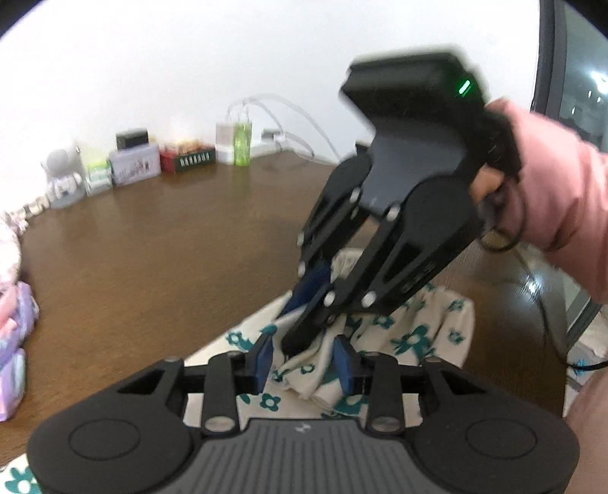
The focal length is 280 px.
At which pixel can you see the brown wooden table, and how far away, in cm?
[151,247], 29.7 cm

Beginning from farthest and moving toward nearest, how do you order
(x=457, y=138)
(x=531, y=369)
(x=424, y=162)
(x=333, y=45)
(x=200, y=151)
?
(x=333, y=45), (x=200, y=151), (x=531, y=369), (x=424, y=162), (x=457, y=138)

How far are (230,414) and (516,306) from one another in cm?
34.7

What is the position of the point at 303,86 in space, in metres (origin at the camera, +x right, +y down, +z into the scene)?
(-0.004, -0.571, 0.716)

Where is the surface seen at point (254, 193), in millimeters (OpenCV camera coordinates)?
(-81, -133, 439)

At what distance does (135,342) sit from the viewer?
192 mm

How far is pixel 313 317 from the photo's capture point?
16.5cm

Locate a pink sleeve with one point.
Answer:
[550,189]

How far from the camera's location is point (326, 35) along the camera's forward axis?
2.128 feet

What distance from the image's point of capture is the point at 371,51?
30.96 inches

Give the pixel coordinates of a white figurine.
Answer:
(63, 175)

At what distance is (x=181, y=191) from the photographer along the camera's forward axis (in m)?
0.432

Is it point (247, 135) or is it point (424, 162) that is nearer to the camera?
point (424, 162)

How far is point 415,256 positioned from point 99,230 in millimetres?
397

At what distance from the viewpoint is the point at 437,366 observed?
0.089m

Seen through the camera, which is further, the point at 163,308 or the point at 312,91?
the point at 312,91

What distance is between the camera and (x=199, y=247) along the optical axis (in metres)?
0.303

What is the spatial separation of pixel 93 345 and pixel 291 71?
2.670ft

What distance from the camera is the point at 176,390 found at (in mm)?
80

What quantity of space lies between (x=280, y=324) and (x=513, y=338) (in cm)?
24.1
